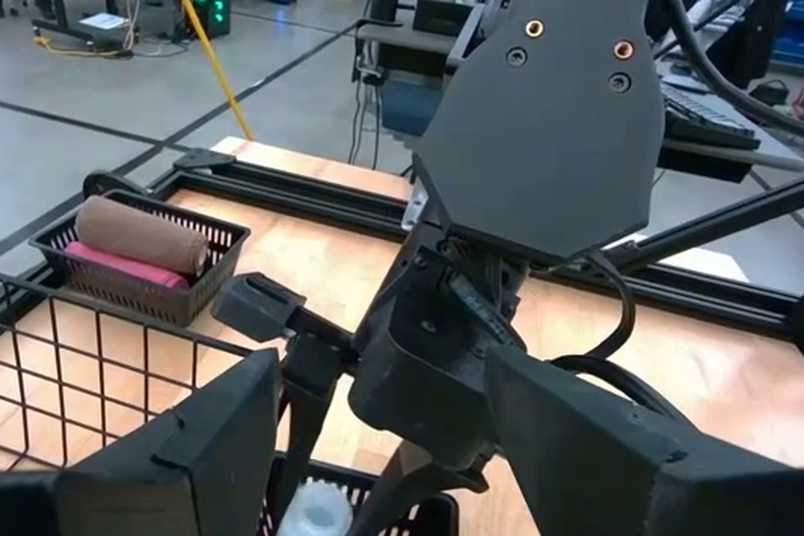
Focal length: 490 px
Is the basket at x=172, y=304 neither right of the centre nor in the exact middle of the photo?
Yes.
Does the part of the basket at x=172, y=304 lie within pixel columns width / 2 to width?
No.
